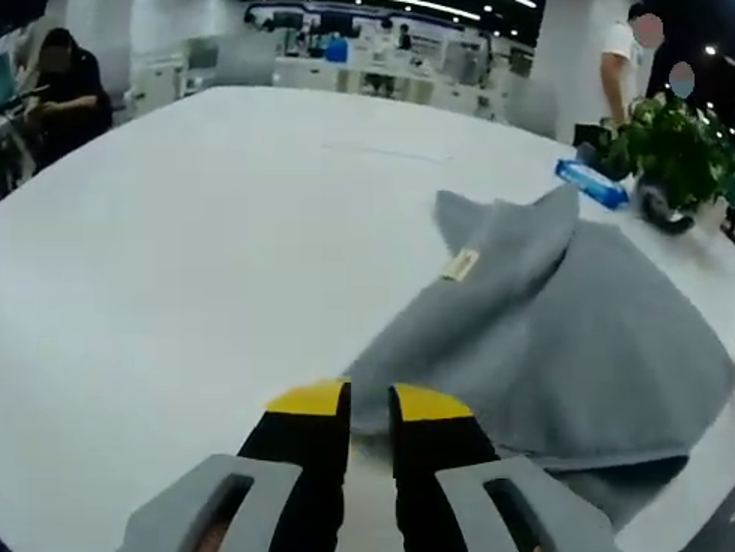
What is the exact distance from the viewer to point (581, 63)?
7.109 ft

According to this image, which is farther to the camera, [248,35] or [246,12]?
[246,12]

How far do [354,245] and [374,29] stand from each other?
5.74 meters

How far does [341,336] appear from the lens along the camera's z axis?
187mm

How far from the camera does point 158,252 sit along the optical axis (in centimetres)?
21.5

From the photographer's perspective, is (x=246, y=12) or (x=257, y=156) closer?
(x=257, y=156)

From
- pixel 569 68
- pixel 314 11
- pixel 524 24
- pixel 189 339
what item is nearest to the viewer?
pixel 189 339

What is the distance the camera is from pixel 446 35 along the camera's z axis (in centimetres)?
409.9

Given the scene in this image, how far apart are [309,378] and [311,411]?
0.07 meters

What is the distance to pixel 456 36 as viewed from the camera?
409.6 cm

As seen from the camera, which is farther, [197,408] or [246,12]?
[246,12]

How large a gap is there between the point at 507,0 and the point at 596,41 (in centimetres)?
268.3

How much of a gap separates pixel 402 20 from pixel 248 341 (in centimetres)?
592.3

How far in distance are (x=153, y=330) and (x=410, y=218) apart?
0.808 ft

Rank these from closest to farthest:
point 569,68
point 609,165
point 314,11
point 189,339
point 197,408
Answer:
1. point 197,408
2. point 189,339
3. point 609,165
4. point 569,68
5. point 314,11

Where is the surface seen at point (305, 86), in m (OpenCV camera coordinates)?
(-0.500, -1.512, 2.196)

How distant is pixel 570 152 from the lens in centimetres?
92.1

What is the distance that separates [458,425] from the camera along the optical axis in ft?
0.26

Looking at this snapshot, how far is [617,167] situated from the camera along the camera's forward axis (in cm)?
53.9

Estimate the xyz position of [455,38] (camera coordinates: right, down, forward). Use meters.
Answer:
(1.501, -3.938, 4.096)

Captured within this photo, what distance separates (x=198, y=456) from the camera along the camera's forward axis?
11.5cm

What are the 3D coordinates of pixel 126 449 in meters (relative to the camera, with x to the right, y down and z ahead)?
(-0.115, 0.087, 0.104)

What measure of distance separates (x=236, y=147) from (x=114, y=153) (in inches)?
8.83
